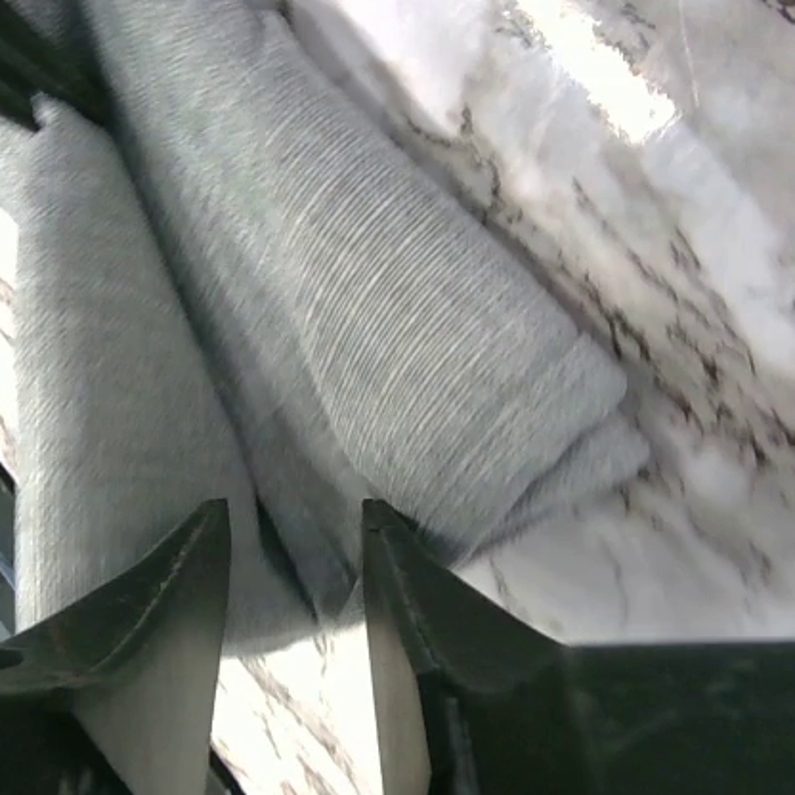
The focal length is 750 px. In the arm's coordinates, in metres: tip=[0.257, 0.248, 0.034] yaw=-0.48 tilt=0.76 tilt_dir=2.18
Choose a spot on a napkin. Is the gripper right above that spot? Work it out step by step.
Napkin: pixel (339, 320)
Where the gripper would land: (321, 497)
Error right in the picture: about 0.010 m
Error up in the picture: about 0.045 m
Picture right, in the arm's axes = (cos(yaw), sin(yaw)) = (cos(-0.48), sin(-0.48)) = (0.887, -0.462)
Picture up, in the arm's axes = (-sin(yaw), cos(yaw)) = (0.462, 0.887)
Move = error right * picture right + error up * picture up = 0.010 * (0.887, -0.462) + 0.045 * (0.462, 0.887) = (0.030, 0.035) m
Target = tip + move = (0.257, 0.248) + (0.030, 0.035) = (0.287, 0.283) m
Distance to move = sqrt(0.030^2 + 0.035^2) = 0.046 m
Lined up (within 0.02 m)? 0.046 >= 0.02, so no
